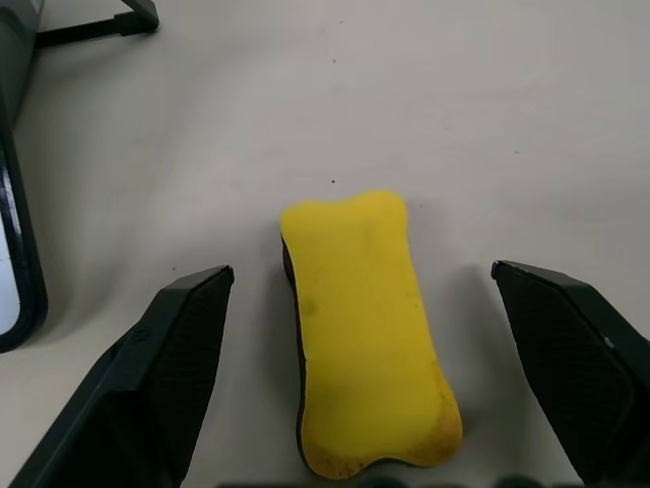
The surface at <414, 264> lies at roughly 0.12 m from the camera.
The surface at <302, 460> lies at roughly 0.09 m from the camera.
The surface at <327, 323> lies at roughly 0.09 m from the camera.
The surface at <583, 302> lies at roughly 0.07 m from the camera.
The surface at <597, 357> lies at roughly 0.06 m from the camera.
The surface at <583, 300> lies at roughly 0.07 m from the camera.
